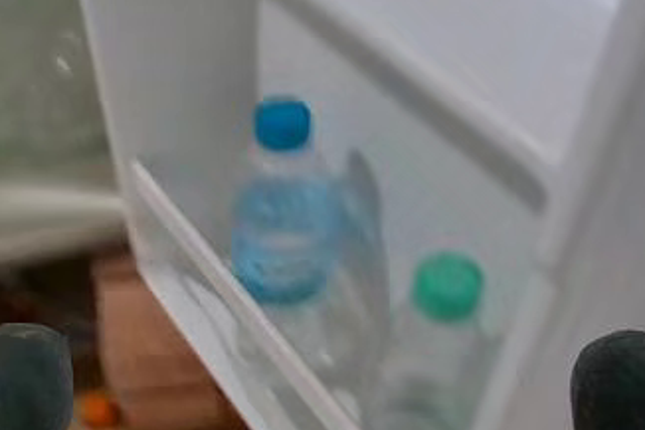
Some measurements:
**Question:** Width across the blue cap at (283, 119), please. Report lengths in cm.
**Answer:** 2.6 centimeters.

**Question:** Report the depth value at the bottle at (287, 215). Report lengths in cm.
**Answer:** 41.6 centimeters.

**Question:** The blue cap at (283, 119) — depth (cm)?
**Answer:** 39.1 centimeters.

